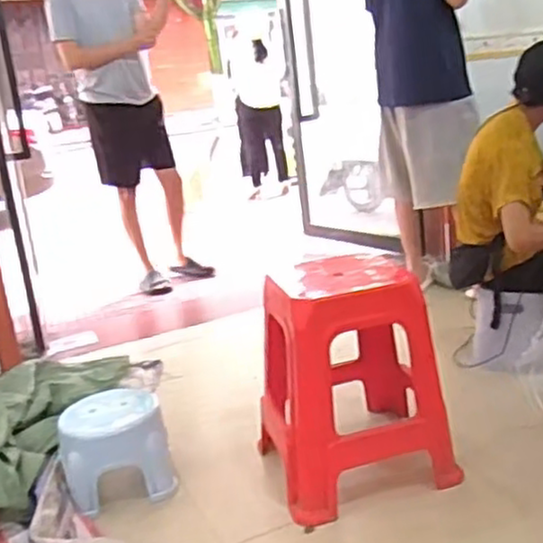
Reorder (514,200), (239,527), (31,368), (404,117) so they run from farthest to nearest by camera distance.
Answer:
(404,117) > (31,368) > (514,200) > (239,527)

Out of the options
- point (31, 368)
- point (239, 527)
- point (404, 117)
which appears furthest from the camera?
point (404, 117)

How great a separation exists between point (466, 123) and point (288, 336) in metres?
1.503

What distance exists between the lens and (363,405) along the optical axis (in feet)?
6.614

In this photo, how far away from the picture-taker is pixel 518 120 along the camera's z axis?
2007mm

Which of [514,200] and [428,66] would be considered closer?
[514,200]

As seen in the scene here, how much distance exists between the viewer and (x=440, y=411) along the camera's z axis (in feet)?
5.328

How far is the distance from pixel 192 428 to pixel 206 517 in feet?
1.675

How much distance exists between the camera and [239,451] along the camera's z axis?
1.955 m

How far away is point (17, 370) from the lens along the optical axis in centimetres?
248.3

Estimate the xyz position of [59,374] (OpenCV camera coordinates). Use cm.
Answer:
(-71.9, 35.1, 245.1)

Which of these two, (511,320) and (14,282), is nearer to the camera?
(511,320)

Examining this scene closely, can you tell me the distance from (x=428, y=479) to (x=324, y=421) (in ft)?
1.006

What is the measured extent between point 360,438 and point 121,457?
1.923ft

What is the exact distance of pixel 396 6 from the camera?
260.2 cm

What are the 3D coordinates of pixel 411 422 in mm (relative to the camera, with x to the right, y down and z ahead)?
(322, 349, 1608)

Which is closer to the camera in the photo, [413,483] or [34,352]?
[413,483]

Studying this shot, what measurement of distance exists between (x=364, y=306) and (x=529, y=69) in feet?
3.231

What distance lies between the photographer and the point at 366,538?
1493 mm

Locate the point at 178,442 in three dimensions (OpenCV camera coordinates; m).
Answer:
(-0.268, 0.496, 2.065)

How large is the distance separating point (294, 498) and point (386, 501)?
21.3cm

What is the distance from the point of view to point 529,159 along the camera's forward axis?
194.7cm

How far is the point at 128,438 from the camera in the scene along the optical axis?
5.716 feet
